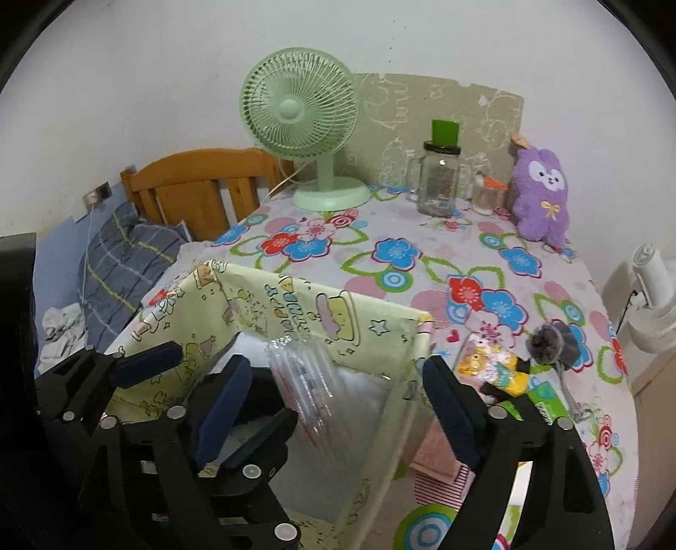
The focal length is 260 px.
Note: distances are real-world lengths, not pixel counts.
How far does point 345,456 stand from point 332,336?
0.095 m

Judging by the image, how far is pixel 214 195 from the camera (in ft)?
2.541

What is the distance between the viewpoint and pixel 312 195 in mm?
520

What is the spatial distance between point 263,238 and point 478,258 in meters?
0.357

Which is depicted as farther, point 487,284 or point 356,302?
point 487,284

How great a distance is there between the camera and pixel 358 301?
171 millimetres

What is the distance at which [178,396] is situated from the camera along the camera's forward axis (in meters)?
0.193

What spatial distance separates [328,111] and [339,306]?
13.17 inches

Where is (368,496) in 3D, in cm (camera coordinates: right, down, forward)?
(1.4, 8.7, 8.5)

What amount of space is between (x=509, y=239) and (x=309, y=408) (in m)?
0.451

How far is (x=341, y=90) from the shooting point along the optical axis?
1.037 ft

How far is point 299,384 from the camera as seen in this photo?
179mm

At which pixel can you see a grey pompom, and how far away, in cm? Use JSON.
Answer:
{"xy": [549, 339], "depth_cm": 20.0}

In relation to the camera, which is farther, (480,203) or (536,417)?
(480,203)

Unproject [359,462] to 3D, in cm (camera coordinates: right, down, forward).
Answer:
(1.8, 13.0, 16.6)

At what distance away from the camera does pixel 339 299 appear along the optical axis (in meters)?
0.176

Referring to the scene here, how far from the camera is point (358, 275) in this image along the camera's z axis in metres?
0.343

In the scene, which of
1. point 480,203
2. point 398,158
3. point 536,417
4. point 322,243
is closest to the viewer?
point 536,417
